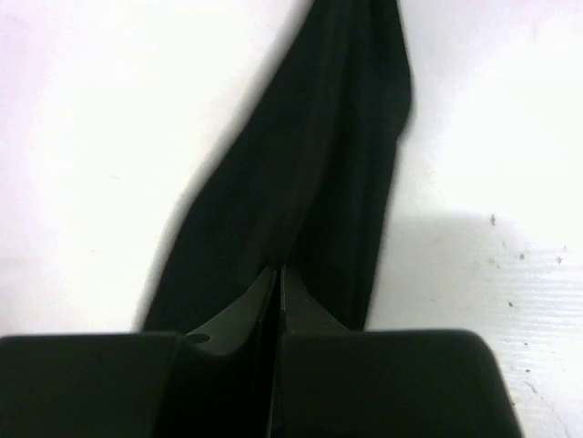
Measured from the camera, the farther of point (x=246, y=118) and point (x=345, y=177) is point (x=246, y=118).
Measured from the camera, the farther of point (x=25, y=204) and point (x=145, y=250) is point (x=25, y=204).
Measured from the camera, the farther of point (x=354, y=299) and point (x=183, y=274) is point (x=183, y=274).
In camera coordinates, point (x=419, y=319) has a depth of 18.8 cm.
